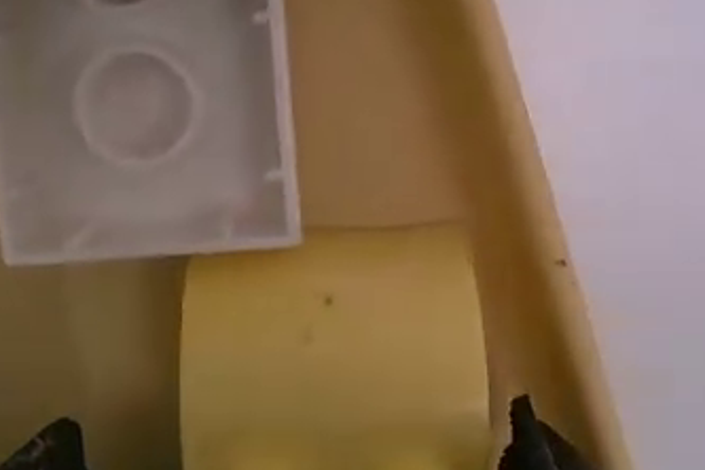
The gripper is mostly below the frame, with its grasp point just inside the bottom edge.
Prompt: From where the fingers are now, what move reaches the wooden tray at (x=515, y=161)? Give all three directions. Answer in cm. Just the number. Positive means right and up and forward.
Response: (+2.7, +3.0, +1.9)

